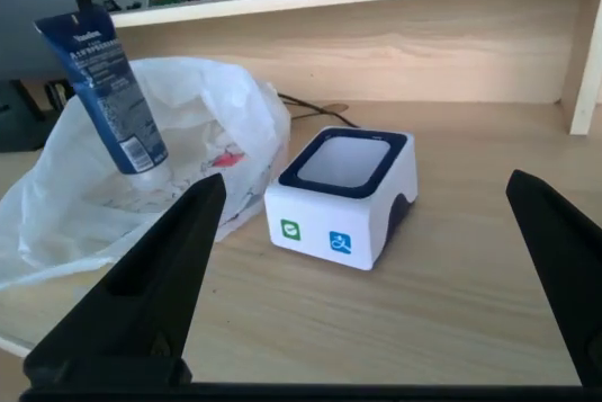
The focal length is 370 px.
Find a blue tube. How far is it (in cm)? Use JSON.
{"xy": [111, 92], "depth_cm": 38.9}
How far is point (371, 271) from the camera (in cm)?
28.8
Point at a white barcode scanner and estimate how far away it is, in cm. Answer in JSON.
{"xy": [343, 199], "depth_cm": 26.9}
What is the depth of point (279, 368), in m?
0.233
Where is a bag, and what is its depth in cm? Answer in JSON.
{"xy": [129, 199], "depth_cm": 43.2}
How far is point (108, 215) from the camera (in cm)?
39.6
